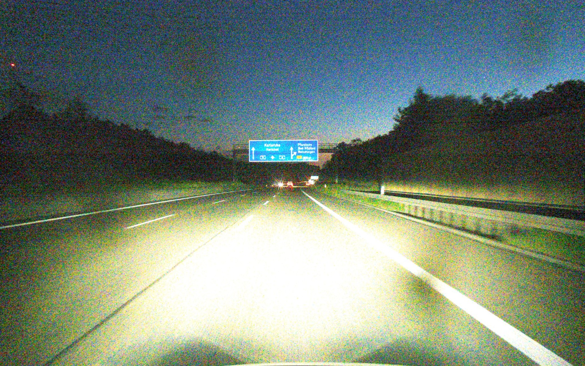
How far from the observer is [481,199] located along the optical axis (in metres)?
20.0

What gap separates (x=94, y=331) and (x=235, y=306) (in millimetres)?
1728

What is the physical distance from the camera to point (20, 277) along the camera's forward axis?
779cm

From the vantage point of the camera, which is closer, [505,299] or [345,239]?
[505,299]

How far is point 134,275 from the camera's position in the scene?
801cm

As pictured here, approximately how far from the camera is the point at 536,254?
10906mm

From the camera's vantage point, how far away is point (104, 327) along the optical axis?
5117 millimetres

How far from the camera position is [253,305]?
244 inches

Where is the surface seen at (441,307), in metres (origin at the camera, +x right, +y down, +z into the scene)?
(1.82, 1.53, 6.20)

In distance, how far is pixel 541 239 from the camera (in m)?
11.5

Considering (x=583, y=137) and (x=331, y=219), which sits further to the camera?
(x=331, y=219)

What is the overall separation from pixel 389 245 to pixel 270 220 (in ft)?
27.0

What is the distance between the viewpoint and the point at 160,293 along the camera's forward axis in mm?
6738

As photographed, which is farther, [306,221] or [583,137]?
[306,221]

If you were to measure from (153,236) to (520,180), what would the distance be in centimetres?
1201

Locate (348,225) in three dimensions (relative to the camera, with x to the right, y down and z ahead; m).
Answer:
(1.87, 1.58, 18.01)

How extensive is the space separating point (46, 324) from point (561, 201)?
13.6 m

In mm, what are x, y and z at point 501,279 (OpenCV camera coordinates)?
(3345, 1558, 8075)

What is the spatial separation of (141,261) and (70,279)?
1.80m

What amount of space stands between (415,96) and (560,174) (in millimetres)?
35305

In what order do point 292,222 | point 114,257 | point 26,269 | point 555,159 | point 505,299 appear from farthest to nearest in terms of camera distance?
point 292,222 > point 555,159 > point 114,257 > point 26,269 > point 505,299

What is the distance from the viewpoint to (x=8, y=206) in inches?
687

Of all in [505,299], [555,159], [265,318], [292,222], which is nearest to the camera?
[265,318]
